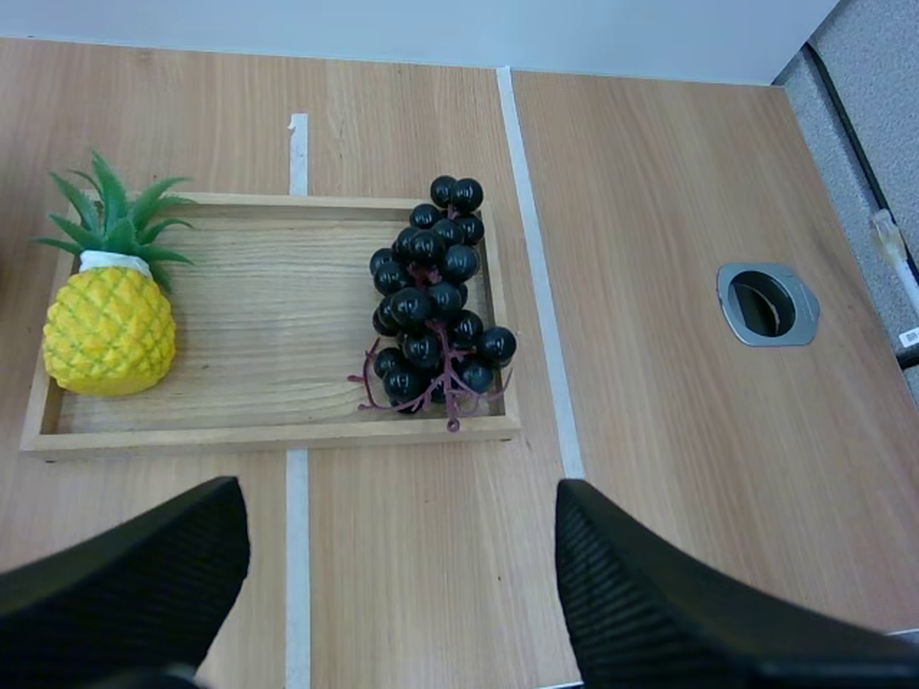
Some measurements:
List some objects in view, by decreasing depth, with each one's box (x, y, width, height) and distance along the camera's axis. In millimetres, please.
- wooden tray: [22, 194, 498, 264]; 346 mm
- black grape bunch: [349, 175, 168, 257]; 301 mm
- yellow toy pineapple: [36, 154, 155, 241]; 267 mm

